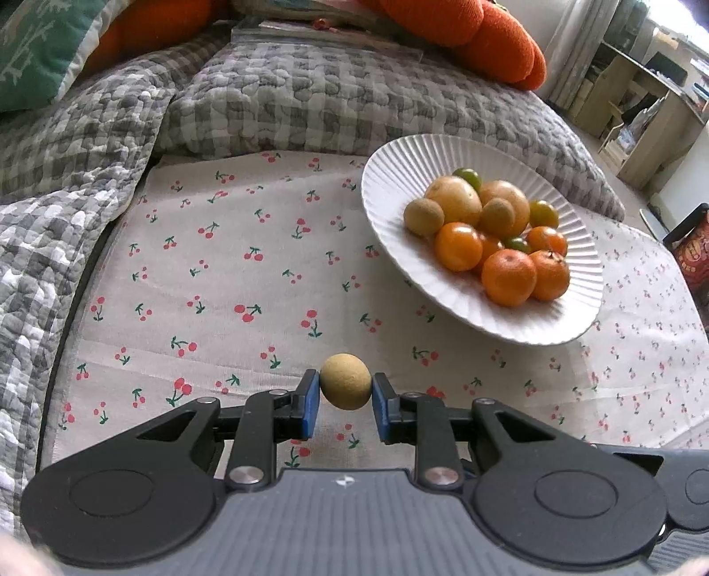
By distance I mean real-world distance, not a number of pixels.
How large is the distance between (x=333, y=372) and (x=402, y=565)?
107 millimetres

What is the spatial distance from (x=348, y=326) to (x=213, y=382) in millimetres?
90

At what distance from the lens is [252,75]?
24.8 cm

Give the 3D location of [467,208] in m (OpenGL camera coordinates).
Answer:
(0.088, 0.068, -0.219)

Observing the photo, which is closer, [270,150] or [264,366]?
[264,366]

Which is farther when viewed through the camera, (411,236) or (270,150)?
(270,150)

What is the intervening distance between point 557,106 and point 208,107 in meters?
2.45

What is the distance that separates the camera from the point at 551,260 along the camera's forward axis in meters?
0.20

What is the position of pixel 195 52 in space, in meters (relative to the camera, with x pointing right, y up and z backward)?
(-0.206, 0.347, -0.324)

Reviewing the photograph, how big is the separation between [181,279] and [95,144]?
16.1 cm

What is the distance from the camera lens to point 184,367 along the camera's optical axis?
17.9 centimetres

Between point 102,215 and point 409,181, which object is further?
point 409,181

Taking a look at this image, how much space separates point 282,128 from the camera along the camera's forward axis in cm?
26.7

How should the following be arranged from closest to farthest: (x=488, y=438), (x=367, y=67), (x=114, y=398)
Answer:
1. (x=488, y=438)
2. (x=114, y=398)
3. (x=367, y=67)

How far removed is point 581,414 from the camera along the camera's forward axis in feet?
0.64

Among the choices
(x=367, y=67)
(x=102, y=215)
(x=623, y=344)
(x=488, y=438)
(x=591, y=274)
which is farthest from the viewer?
(x=367, y=67)

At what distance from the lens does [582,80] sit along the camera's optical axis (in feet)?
4.51

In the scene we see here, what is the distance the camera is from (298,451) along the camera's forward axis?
6.54 inches

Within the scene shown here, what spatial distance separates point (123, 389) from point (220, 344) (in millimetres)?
70

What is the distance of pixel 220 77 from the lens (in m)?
0.24

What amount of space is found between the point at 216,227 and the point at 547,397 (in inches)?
10.81

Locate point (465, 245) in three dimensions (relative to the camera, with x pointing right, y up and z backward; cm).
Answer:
(7.8, 3.7, -20.1)

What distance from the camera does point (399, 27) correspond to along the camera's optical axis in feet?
1.15
